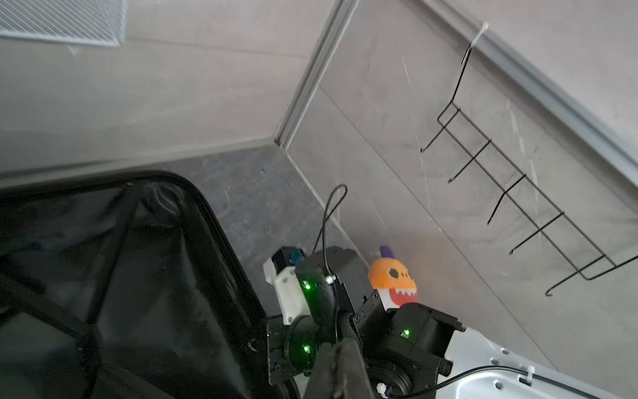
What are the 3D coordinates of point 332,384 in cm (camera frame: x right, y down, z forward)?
(0.4, 4.5, 8.0)

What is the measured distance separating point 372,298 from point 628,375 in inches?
19.60

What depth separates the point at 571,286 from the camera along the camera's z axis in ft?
1.618

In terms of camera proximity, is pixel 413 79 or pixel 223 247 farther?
pixel 413 79

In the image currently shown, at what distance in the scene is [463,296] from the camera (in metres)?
0.628

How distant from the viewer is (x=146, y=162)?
2.069 ft

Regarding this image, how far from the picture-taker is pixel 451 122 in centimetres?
56.1

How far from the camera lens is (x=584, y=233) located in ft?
1.526

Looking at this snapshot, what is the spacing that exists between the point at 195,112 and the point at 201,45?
135 millimetres

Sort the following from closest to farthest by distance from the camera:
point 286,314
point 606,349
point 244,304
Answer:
point 286,314
point 244,304
point 606,349

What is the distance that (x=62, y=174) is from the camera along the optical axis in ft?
1.819

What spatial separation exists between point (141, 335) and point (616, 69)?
2.422 ft

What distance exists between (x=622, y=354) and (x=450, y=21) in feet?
1.929

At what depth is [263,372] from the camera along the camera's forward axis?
0.362m

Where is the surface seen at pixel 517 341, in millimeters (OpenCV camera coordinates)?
(387, 259, 573)

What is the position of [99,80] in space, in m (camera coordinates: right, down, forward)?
(-0.337, -0.173, 0.489)

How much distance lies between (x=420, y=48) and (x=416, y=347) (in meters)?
0.505

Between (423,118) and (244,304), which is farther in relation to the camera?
(423,118)

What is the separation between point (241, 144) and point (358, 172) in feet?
1.006

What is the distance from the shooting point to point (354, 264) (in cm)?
32.2

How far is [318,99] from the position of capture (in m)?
0.741

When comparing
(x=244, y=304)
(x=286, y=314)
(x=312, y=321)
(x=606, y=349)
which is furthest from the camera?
(x=606, y=349)

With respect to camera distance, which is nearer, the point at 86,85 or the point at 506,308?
the point at 86,85
